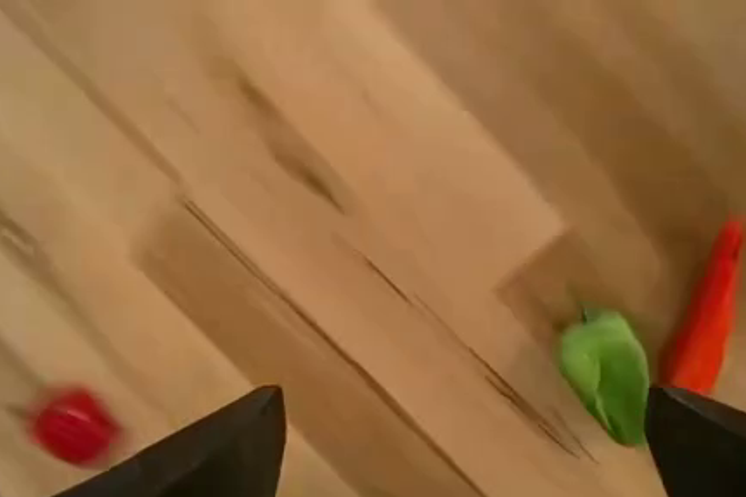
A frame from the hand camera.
lateral move to align with the red pepper (cm; positive means left) = -7.1
the red pepper forward separation from fingertips along the gripper's axis (cm) = 5.4
